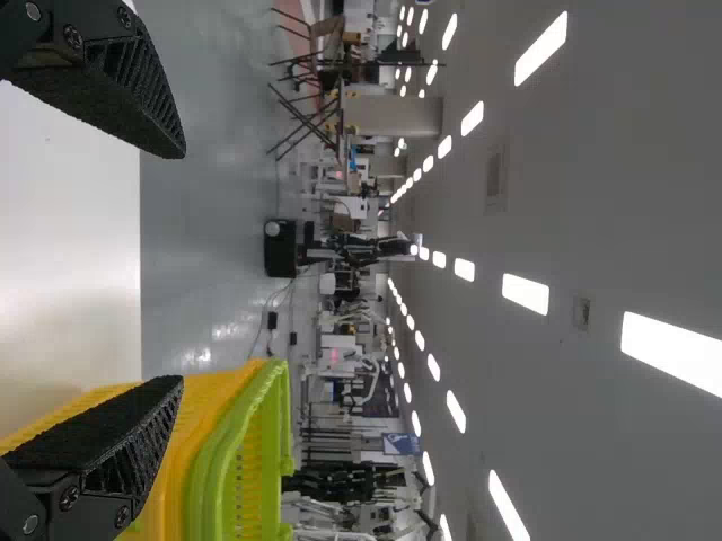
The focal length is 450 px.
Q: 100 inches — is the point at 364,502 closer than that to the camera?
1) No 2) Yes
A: 1
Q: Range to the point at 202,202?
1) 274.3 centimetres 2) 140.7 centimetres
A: 1
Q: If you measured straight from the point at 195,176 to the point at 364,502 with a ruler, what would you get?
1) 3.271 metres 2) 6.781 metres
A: 1
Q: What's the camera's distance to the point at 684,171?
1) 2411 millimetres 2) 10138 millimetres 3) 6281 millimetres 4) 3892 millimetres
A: 1
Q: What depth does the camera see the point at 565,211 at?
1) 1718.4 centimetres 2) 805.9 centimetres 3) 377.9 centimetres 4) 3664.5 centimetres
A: 3
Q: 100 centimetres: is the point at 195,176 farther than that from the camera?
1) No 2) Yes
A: 2
